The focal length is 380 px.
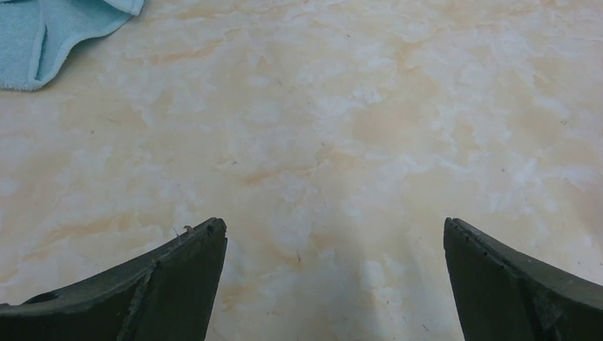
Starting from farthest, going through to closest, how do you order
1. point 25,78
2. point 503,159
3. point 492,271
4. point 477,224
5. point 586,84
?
1. point 25,78
2. point 586,84
3. point 503,159
4. point 477,224
5. point 492,271

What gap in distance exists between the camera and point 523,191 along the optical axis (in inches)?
8.51

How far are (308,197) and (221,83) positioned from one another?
11.8 centimetres

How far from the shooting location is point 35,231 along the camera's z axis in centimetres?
23.0

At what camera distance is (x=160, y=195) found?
23.6 cm

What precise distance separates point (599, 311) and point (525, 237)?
0.160 meters

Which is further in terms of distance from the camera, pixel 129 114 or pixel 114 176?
pixel 129 114

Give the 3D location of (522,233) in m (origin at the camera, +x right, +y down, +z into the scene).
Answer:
(0.126, 0.036, 0.202)

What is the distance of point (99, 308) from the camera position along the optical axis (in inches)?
2.92

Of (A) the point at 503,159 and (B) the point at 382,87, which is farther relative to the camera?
(B) the point at 382,87

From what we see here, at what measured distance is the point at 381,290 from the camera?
0.635 feet

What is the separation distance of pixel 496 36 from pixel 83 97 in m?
0.320

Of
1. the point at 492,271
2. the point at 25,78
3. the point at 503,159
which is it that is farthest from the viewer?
the point at 25,78

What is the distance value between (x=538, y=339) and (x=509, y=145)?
0.189 metres

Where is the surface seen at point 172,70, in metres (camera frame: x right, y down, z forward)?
(-0.097, -0.076, 0.296)

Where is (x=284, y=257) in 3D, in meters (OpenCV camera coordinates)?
(-0.009, 0.048, 0.208)

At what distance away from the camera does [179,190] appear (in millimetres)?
237

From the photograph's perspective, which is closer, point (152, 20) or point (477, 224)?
point (477, 224)

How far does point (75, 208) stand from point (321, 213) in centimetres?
14.9

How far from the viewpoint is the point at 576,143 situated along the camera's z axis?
0.231 metres

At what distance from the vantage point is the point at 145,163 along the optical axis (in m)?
0.250

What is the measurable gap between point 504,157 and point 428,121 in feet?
0.176

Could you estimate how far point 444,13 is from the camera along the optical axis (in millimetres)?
311
